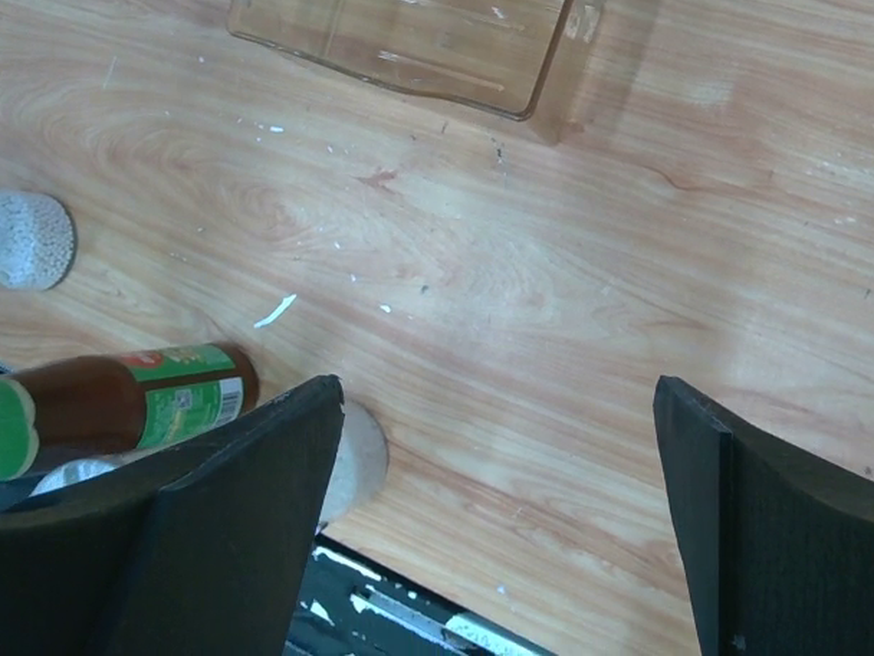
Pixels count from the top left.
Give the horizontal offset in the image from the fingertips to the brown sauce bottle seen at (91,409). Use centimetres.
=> Left by 17.9 centimetres.
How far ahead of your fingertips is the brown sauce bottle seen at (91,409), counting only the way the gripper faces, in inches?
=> Around 2.2 inches.
